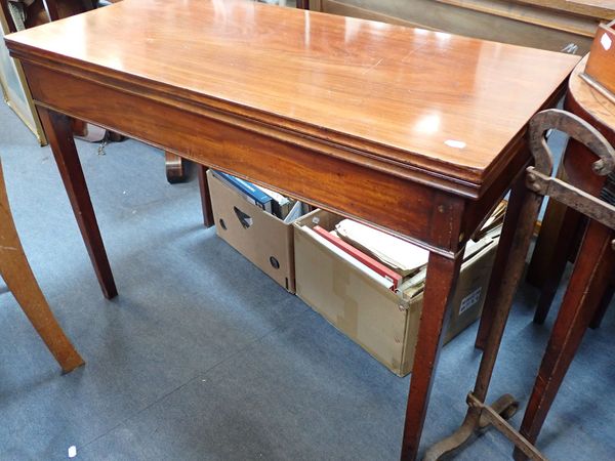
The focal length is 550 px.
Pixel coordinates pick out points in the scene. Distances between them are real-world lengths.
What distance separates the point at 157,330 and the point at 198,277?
0.24 metres

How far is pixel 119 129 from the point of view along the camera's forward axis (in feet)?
3.71

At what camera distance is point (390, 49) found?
1068 mm

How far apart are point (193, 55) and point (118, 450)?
88 cm

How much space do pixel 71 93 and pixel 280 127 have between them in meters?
0.58

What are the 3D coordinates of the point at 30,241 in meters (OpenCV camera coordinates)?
(-0.95, 0.04, 1.88)

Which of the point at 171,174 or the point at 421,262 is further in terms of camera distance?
the point at 171,174

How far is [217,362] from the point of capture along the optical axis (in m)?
1.44

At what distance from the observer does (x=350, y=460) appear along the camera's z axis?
120 centimetres

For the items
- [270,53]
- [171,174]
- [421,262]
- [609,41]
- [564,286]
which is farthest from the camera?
[171,174]

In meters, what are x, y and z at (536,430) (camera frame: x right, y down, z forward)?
(0.48, 0.42, 1.14)

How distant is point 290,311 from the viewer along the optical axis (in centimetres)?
158

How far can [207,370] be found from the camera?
1422mm

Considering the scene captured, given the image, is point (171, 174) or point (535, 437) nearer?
point (535, 437)

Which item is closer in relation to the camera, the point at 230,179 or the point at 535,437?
the point at 535,437

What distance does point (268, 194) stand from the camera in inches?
62.7

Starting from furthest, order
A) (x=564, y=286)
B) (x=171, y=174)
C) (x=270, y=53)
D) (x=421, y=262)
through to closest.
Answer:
(x=171, y=174)
(x=564, y=286)
(x=421, y=262)
(x=270, y=53)

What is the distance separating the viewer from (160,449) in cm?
124

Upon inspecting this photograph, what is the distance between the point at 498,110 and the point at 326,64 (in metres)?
0.34

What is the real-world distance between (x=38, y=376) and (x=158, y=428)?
385mm

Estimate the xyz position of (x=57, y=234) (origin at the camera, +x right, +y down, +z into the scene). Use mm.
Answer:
(-875, 13, 1918)

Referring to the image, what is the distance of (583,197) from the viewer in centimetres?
75

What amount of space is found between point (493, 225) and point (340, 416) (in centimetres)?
64
